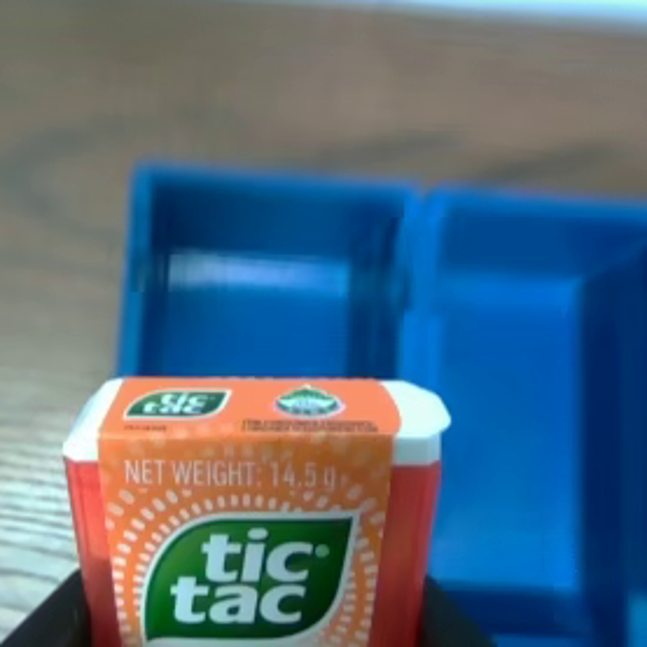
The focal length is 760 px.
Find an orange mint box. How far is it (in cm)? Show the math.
Position in the image: (251, 482)
Edge pixels: (82, 568), (423, 568)
Span in the image = 423 - 82 = 341 px
Real span: about 3.2 cm
Depth = focal length * real span / span in the image = 760 * 3.2 / 341 = 7.1 cm
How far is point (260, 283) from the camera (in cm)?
33.3
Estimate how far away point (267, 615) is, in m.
0.07
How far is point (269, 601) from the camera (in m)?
0.07
